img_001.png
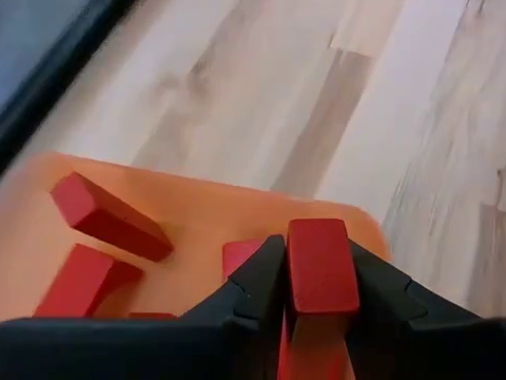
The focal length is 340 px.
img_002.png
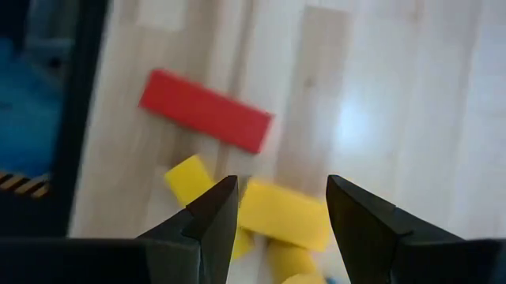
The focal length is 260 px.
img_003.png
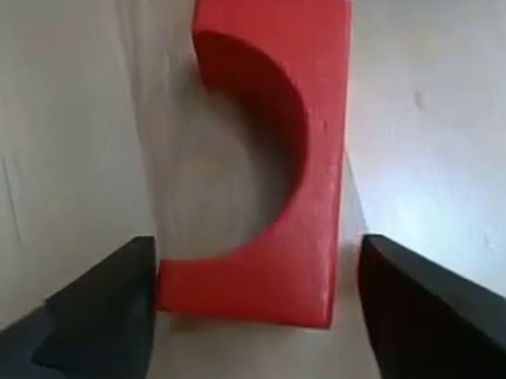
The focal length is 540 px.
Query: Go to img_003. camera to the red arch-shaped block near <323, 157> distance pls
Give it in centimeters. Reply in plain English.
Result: Its depth is about 9.7 centimeters.
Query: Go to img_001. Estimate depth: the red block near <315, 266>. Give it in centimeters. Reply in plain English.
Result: About 7.8 centimeters.
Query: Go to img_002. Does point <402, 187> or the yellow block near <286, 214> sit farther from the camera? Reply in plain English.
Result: Farther: point <402, 187>
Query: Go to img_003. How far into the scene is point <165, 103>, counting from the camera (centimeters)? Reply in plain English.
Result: It's about 12.7 centimeters away.
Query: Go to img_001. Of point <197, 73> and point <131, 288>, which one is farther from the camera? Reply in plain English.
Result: I'd go with point <197, 73>.
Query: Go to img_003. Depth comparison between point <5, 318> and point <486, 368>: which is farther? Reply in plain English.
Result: That would be point <5, 318>.
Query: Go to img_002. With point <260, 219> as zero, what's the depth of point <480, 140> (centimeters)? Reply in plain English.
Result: 3.3 centimeters more distance.
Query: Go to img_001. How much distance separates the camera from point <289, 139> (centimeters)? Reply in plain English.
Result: I'd estimate 23.1 centimeters.
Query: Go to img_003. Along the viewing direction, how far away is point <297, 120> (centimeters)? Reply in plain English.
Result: It's about 10.8 centimeters away.
